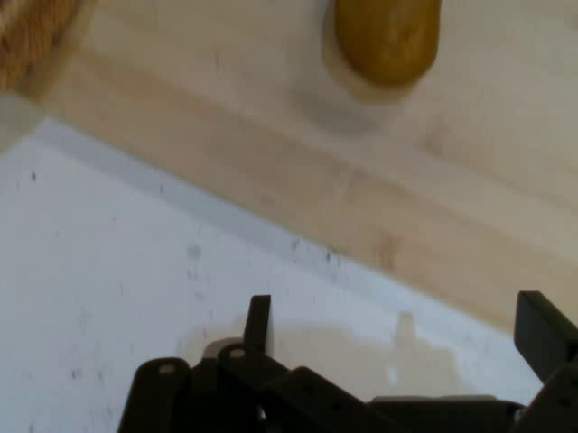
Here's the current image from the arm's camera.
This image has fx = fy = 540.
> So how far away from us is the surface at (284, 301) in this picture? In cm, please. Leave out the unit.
32.2
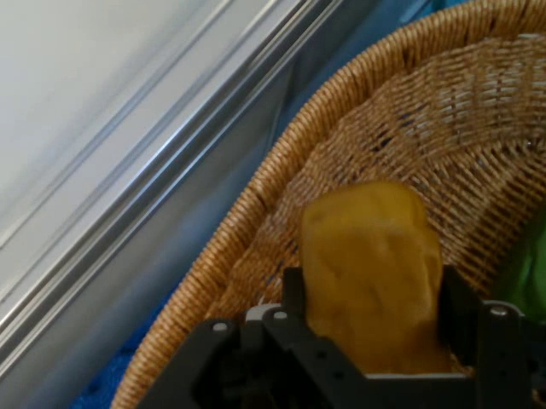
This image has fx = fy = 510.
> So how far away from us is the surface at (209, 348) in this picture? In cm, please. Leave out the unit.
12.1
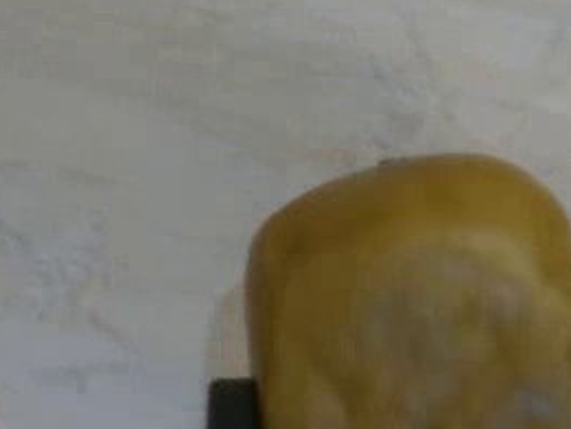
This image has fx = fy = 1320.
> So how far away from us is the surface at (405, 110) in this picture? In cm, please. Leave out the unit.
27.0
